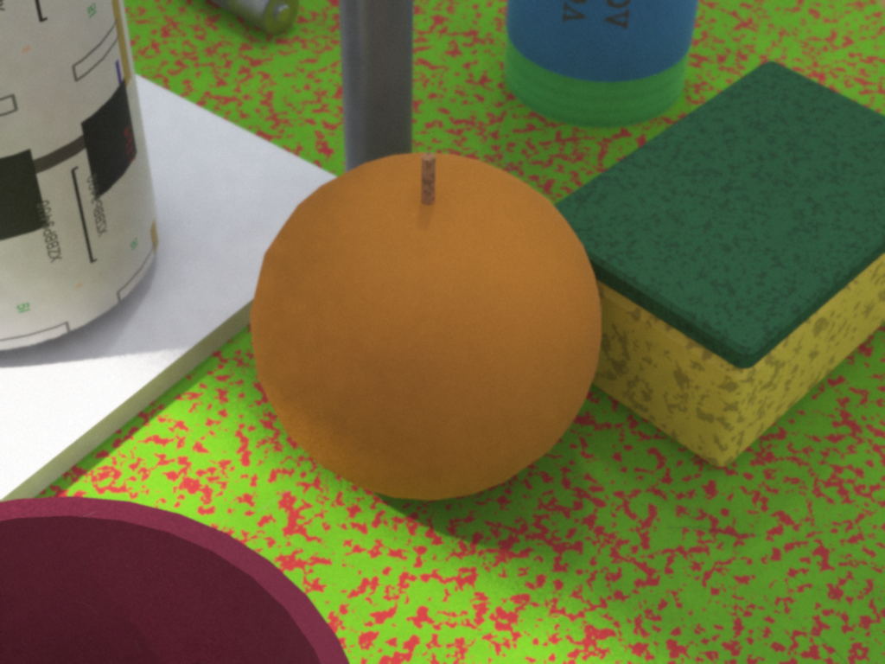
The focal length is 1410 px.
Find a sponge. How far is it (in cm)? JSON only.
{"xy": [737, 257], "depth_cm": 28.9}
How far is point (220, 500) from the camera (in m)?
0.288
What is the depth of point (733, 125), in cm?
32.1
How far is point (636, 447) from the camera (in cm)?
30.0
